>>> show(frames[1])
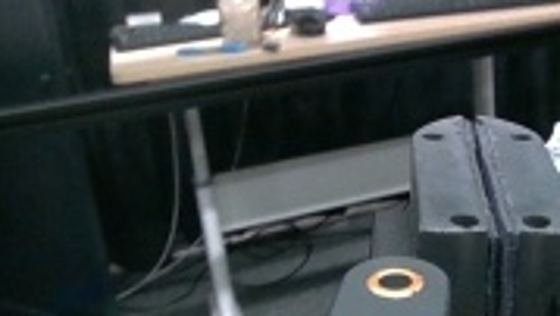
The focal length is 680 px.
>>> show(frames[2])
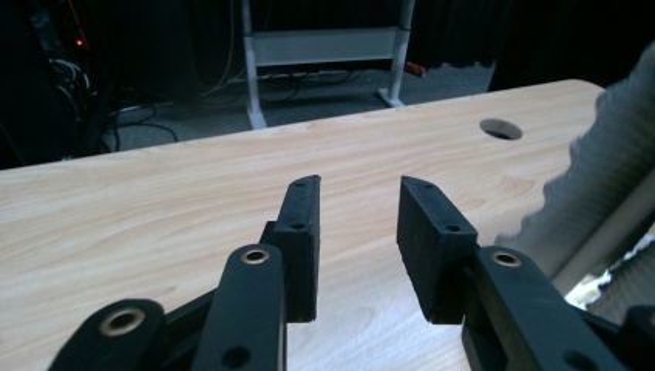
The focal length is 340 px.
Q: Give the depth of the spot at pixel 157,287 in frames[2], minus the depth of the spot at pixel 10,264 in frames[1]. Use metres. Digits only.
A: -1.46
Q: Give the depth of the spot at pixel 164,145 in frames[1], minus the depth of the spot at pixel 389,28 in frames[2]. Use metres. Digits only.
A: 0.32
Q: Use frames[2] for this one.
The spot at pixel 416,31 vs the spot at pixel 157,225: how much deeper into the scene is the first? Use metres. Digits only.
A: 1.80
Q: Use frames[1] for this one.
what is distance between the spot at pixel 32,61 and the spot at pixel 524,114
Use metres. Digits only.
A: 1.54
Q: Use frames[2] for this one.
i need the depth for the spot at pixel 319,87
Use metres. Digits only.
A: 1.92
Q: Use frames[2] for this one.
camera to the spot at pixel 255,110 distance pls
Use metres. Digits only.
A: 1.56
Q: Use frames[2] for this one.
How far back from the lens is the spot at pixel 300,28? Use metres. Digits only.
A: 1.81
